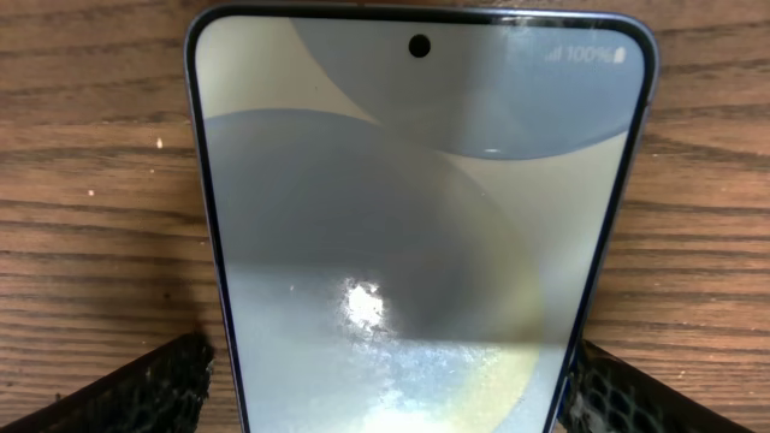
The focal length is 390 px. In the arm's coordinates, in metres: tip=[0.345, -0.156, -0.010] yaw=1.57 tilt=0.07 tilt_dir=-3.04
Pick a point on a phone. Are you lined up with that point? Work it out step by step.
Phone: at (418, 132)
Where the gripper would land: (381, 355)
Offset right in the image ≈ 0.007 m
Offset up in the image ≈ 0.055 m
Image right, in the arm's axes = (cos(yaw), sin(yaw)) = (cos(1.57), sin(1.57)) = (0.001, 1.000)
Image up, in the arm's axes = (-sin(yaw), cos(yaw)) = (-1.000, 0.001)
Move = offset right × image right + offset up × image up = 0.007 × (0.001, 1.000) + 0.055 × (-1.000, 0.001) = (-0.055, 0.007) m
Goal = tip + move = (0.345, -0.156) + (-0.055, 0.007) = (0.290, -0.149) m
Distance to move = √((-0.055)² + 0.007²) = 0.055 m
Lined up (within 0.02 m)? 0.055 ≥ 0.02, so no
